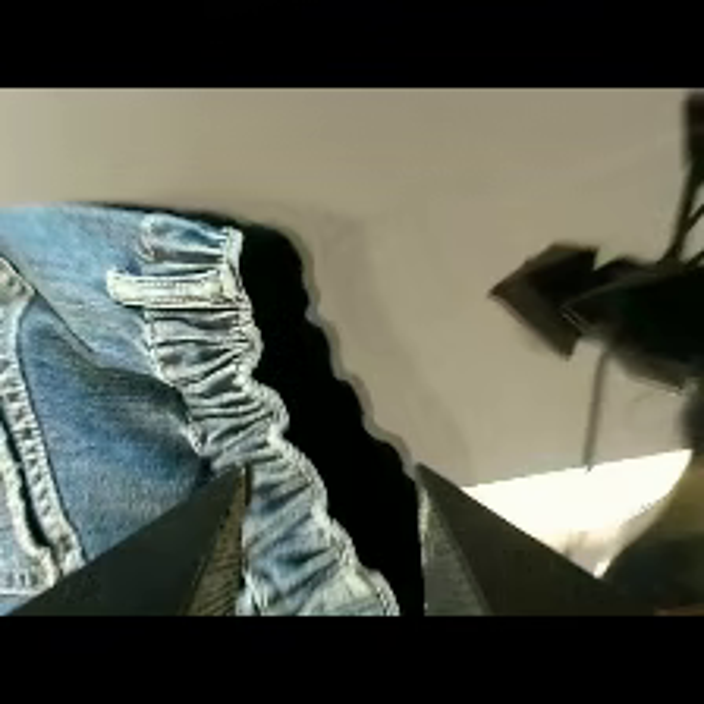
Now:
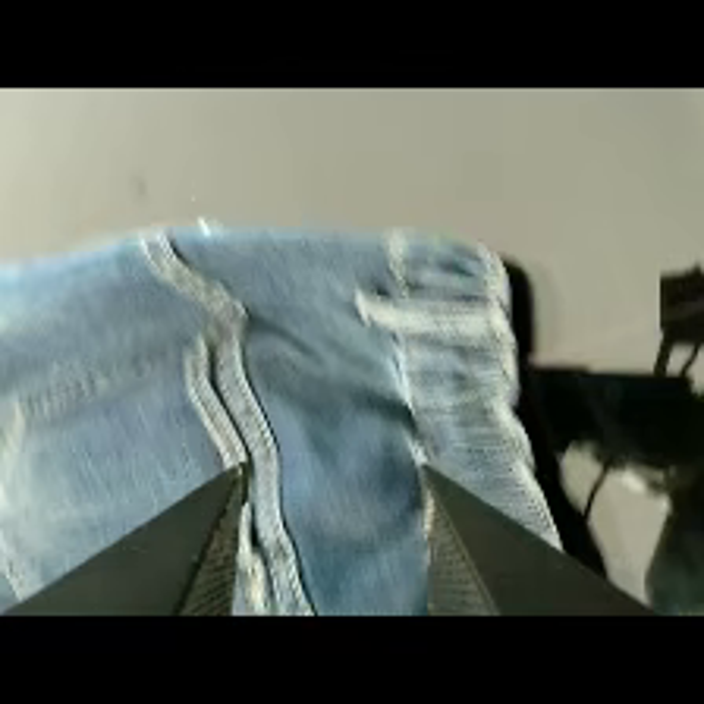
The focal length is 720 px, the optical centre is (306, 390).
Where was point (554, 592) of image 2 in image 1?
on the gripper
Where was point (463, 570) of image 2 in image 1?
on the gripper
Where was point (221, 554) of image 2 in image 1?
on the gripper
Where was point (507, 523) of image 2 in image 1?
on the gripper
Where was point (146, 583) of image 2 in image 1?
on the gripper
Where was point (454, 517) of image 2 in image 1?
on the gripper
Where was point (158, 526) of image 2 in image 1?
on the gripper
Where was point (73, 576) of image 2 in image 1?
on the gripper
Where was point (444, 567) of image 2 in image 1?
on the gripper
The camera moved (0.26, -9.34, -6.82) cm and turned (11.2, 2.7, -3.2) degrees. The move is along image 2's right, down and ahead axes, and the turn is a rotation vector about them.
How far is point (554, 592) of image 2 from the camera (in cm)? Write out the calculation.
Same point in image 1: it moves with the camera, so can't triangulate
Estimated depth: about 10.7 cm
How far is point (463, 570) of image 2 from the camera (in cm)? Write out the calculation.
Same point in image 1: it moves with the camera, so can't triangulate
Estimated depth: about 12.9 cm
